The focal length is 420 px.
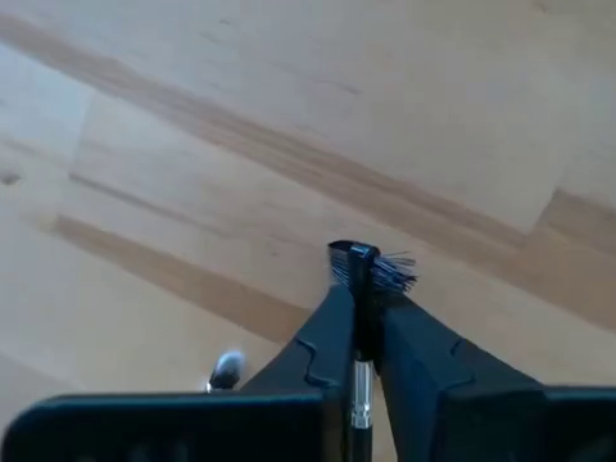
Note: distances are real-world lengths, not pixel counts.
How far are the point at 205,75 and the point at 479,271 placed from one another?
6.6 cm

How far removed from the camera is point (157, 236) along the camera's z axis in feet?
0.294

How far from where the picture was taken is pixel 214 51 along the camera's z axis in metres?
0.078

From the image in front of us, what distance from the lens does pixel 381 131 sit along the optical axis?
0.078 meters

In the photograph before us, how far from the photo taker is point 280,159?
8.2 cm

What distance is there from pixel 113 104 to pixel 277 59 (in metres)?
0.034

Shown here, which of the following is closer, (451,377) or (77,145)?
(451,377)

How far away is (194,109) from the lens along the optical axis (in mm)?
81

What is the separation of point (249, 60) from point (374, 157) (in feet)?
0.096

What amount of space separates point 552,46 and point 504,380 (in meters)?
0.057

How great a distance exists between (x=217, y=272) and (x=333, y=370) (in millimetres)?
38

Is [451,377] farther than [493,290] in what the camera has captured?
No

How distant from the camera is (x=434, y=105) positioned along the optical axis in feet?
0.247

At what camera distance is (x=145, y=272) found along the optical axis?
0.092m

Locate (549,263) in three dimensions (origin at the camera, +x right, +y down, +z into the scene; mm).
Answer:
(49, 7, 80)

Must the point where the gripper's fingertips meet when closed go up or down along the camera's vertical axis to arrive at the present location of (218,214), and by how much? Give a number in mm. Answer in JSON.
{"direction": "up", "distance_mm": 22}

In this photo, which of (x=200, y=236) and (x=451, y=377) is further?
(x=200, y=236)

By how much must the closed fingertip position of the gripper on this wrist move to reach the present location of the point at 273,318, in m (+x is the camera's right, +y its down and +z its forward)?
(-0.023, 0.000, -0.017)

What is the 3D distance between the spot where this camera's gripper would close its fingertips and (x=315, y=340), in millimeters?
38

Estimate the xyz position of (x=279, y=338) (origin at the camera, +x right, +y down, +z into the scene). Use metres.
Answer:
(-0.006, 0.024, 0.092)

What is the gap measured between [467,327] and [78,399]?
74 mm

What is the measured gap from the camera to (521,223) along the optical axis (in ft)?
0.259

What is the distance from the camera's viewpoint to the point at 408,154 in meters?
0.078

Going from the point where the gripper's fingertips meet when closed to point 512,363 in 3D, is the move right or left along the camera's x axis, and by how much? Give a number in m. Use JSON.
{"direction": "right", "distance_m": 0.028}

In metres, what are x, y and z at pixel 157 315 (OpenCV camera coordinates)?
(-0.034, 0.019, 0.095)
